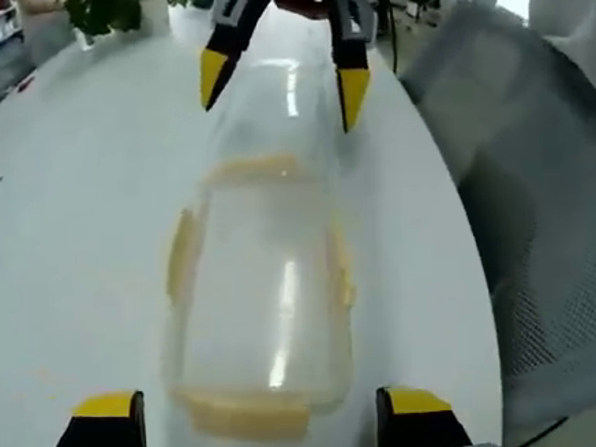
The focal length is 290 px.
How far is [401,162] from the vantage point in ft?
0.858

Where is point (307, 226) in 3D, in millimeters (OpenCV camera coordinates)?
(7, 2, 214)

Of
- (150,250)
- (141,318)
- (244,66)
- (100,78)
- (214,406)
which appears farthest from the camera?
(100,78)

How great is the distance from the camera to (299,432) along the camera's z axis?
0.132m

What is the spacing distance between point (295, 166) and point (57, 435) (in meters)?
0.293

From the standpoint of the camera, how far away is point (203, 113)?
0.306 m

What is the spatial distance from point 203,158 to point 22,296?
222mm

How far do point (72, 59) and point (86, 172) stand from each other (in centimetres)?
77.4

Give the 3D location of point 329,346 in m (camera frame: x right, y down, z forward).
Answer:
(0.020, 0.073, 0.163)

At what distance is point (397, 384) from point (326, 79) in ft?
1.178

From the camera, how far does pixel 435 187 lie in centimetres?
24.5

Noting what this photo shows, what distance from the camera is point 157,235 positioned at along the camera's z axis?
0.208 metres

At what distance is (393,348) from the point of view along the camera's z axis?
163 mm

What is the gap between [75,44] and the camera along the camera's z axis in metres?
0.787

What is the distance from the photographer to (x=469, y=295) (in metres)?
0.185

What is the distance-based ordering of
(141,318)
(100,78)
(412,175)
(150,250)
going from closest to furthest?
1. (141,318)
2. (150,250)
3. (412,175)
4. (100,78)

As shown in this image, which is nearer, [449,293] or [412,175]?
[449,293]

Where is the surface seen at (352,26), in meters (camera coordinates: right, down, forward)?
(0.044, -0.144, 0.173)

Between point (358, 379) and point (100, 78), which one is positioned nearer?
point (358, 379)

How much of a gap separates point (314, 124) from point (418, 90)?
0.643 feet

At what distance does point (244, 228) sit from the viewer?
0.211 m

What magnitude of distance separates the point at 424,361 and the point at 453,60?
35.4cm

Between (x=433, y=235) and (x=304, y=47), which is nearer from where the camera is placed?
(x=433, y=235)
